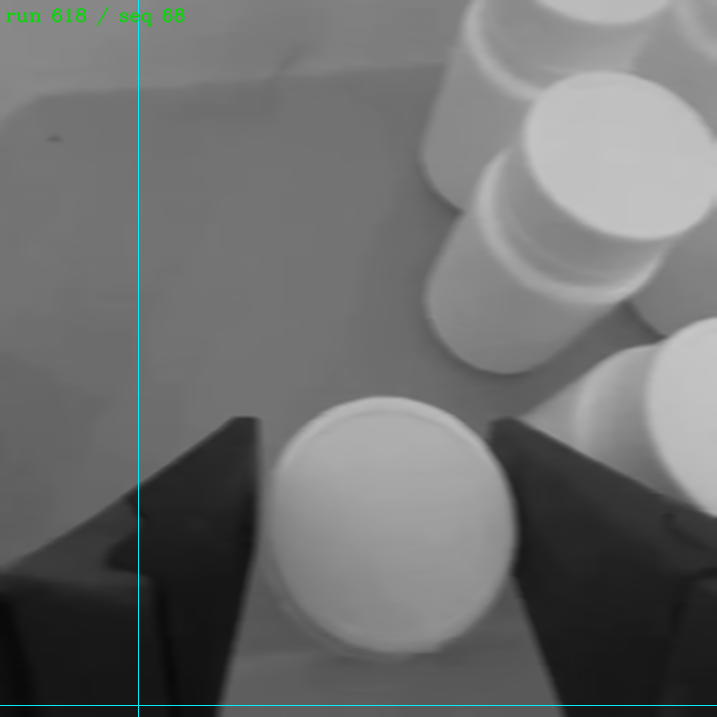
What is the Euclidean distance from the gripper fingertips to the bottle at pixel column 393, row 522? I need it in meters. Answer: 0.019
